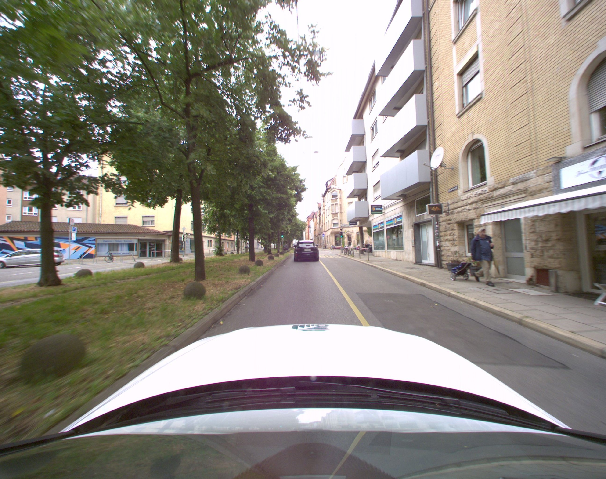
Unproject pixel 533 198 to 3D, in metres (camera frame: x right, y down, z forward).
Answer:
(6.41, -1.10, 6.43)

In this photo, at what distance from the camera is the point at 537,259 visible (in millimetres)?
6440

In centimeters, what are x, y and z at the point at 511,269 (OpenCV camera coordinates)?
(703, 106, 782)

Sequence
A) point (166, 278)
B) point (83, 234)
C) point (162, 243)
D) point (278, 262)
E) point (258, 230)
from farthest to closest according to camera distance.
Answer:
point (162, 243)
point (83, 234)
point (258, 230)
point (278, 262)
point (166, 278)

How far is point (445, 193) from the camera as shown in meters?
10.7

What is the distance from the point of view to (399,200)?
51.8 feet

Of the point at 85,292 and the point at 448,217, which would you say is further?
the point at 448,217

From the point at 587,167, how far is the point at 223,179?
931cm

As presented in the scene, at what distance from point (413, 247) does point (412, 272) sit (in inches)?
183

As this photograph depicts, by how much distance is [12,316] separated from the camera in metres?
4.29

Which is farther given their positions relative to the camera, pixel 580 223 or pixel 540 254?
pixel 540 254

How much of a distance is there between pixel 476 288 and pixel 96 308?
935cm

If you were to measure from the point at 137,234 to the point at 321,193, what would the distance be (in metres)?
49.9

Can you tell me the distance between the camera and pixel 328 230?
56655 millimetres

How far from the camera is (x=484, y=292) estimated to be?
6.15 m

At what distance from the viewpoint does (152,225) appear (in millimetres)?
31454

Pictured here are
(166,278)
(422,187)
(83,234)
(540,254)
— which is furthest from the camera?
(83,234)

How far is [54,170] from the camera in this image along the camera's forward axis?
270 inches

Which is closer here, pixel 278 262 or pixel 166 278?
pixel 166 278

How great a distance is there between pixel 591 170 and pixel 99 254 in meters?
36.7

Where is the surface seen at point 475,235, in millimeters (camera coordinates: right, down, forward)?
(5431, -77, 7314)

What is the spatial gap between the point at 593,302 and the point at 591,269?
1.75 m

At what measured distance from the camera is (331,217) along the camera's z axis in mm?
53131
